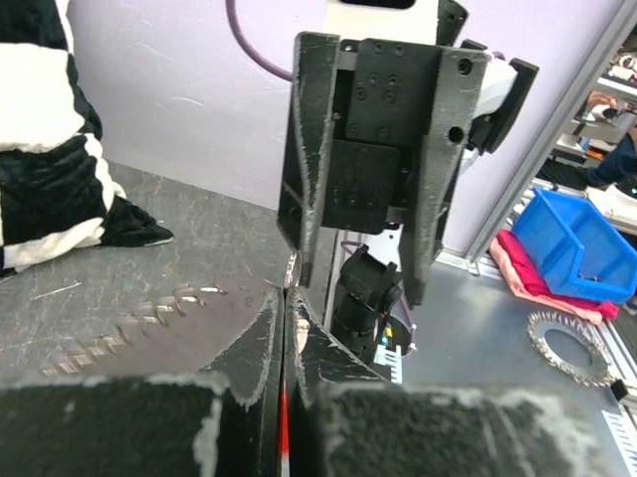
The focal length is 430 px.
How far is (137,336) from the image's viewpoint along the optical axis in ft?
1.872

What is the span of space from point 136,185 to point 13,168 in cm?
31.3

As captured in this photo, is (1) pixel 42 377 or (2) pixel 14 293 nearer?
(1) pixel 42 377

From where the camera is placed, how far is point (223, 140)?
2.891 feet

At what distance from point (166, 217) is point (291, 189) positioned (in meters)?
0.627

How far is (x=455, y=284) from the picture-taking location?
874 millimetres

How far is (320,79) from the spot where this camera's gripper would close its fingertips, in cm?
10.8

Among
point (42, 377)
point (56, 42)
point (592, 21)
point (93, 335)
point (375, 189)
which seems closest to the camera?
point (375, 189)

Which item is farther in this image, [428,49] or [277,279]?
[277,279]

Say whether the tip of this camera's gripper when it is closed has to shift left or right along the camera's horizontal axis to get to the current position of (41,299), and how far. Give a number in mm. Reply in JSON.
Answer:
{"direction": "left", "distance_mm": 377}

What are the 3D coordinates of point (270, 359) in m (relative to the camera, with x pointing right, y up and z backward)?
(-0.010, -0.024, -0.086)

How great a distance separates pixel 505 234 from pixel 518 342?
0.313m

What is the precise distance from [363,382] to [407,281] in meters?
0.112

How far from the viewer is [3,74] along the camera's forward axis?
52.7 centimetres

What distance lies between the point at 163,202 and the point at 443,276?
1.898ft

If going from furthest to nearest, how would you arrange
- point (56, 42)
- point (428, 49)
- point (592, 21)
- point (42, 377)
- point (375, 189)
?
point (592, 21) > point (56, 42) > point (42, 377) > point (375, 189) > point (428, 49)

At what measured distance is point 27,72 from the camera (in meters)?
0.550

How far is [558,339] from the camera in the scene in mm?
824

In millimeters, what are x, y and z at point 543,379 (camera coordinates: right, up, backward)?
(372, -233, -732)

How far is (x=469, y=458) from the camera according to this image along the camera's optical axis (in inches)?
1.21

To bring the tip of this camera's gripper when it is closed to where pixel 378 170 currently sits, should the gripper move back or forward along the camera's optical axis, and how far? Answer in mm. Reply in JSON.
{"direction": "forward", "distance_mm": 83}

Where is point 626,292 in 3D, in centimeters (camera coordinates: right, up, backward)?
(59.8, -10.6, -87.0)

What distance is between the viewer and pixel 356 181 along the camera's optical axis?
23.5 cm

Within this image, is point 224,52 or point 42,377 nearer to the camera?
point 42,377

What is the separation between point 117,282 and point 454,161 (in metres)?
0.585

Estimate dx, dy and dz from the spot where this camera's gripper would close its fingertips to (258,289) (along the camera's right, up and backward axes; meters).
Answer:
(-0.087, -0.065, -0.551)

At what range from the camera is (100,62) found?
2.671 ft
